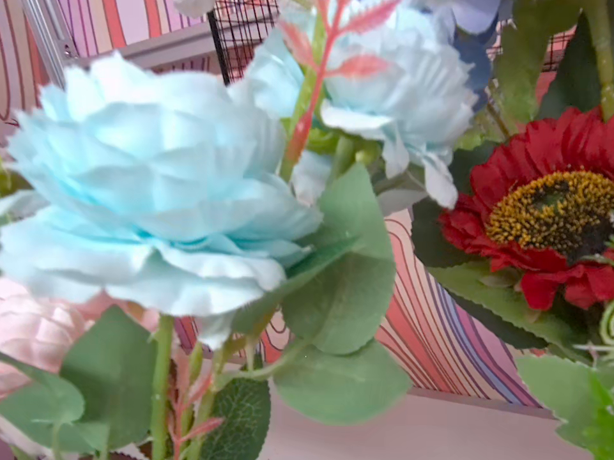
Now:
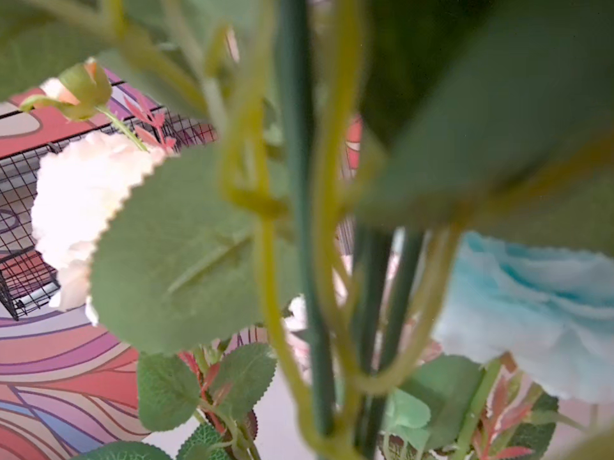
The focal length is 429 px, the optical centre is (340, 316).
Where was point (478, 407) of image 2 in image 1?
[161, 387]
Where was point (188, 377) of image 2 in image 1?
out of view
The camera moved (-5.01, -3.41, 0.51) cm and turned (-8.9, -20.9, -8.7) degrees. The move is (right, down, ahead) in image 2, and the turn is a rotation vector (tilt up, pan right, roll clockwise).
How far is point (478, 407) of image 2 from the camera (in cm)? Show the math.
Match in image 1: (161, 387)
Lens distortion: small
Without the rotation = (161, 387) rotated by (8.9, 20.9, 8.7) degrees = (325, 302)
Disparity in x = 325 - 478 = -153 px
Pixels from centre = 325 - 340 = -15 px
Depth = (focal length * move right - pixels from centre * move ahead) / disparity = (429 * (-5.01) - (-15) * 0.51) / (-153) = (-2149.29 - (-7.65)) / (-153) = -2141.64 / (-153) = 14.0 cm
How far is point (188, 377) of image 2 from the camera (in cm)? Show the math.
Match in image 1: out of view, so can't triangulate
Estimated depth ≈ 17.4 cm
